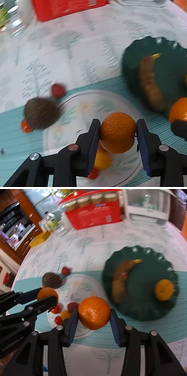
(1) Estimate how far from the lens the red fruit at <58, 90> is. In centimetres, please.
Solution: 26.0 cm
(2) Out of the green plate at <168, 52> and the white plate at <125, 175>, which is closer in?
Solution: the white plate
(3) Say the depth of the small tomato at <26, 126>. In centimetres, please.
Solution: 23.1 cm
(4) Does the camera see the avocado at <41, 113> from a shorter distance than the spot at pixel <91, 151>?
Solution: no
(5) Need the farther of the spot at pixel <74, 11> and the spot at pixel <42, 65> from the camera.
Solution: the spot at pixel <74, 11>
